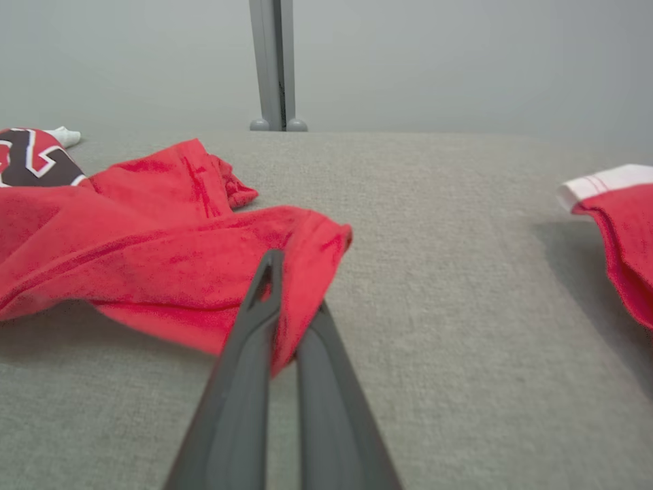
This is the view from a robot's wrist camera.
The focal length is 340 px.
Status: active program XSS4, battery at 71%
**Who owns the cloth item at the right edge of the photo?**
Can't tell from the photo

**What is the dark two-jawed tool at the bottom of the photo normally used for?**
Gripping and picking things up

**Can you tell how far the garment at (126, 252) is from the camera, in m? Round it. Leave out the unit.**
0.13

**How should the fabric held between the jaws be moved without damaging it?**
Keep a gentle but firm grip and lift it slowly so that it doesn't stretch or snag.

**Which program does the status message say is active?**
The active program is XSS4.

